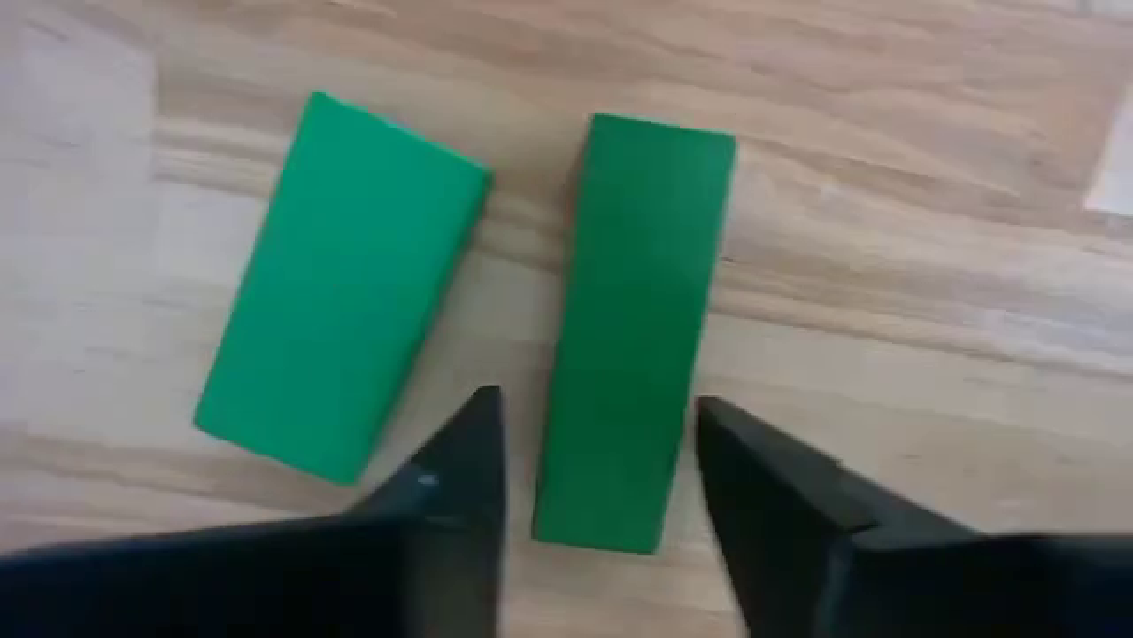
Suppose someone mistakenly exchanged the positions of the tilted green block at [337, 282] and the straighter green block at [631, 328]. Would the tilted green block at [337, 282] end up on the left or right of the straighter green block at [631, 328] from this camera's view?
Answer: right
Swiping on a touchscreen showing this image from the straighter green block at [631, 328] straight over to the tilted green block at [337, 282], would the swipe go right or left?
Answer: left
